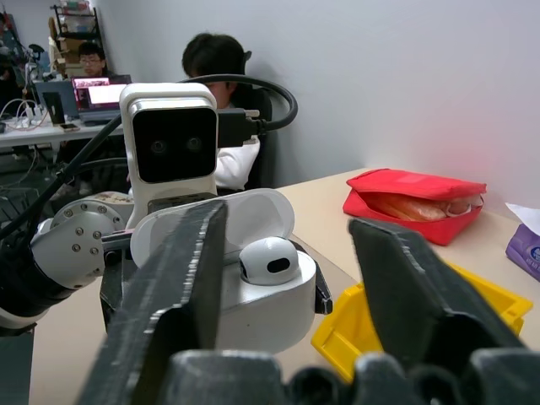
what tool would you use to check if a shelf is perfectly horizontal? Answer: a spirit level
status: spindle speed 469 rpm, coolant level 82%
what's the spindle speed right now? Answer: the spindle speed is 469 rpm.
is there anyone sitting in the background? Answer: yes, there are people sitting in the background.
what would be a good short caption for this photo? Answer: a robot arm holds up an open white case in front of another gripper's dark jaws.
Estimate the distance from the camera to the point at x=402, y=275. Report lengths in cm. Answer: 7
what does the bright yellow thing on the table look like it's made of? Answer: plastic, by the look of it
